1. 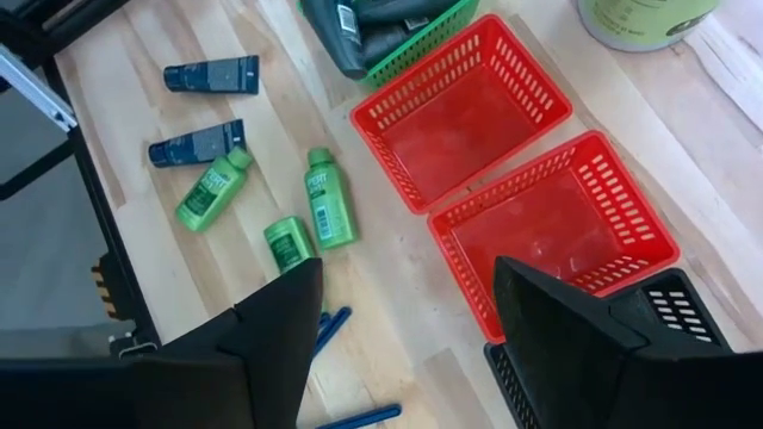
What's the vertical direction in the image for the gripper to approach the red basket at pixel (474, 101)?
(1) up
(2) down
(1) up
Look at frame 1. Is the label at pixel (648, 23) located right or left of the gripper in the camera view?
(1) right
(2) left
(1) right
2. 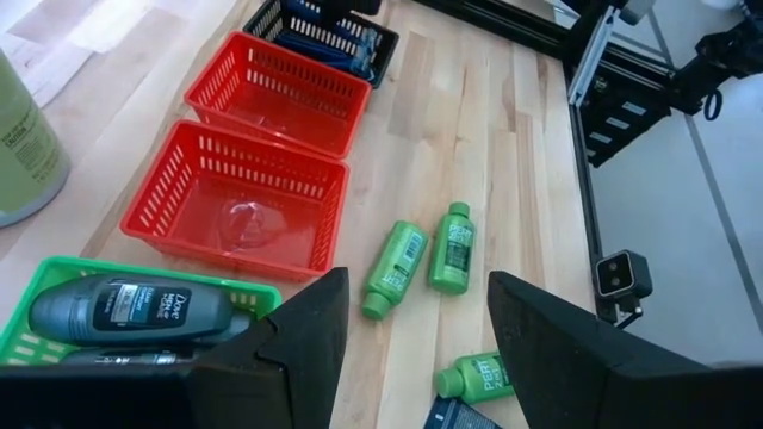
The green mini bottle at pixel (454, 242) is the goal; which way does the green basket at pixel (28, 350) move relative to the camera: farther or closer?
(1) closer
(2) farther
(2) farther
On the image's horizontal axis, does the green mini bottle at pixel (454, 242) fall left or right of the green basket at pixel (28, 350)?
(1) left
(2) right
(2) right
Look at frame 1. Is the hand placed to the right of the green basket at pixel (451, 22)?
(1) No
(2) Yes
(1) No
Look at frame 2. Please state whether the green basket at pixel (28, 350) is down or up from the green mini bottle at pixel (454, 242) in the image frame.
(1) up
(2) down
(2) down
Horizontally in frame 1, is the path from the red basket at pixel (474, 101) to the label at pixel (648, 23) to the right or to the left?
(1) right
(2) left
(1) right
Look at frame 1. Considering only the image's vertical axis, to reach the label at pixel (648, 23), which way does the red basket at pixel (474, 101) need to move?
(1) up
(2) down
(1) up
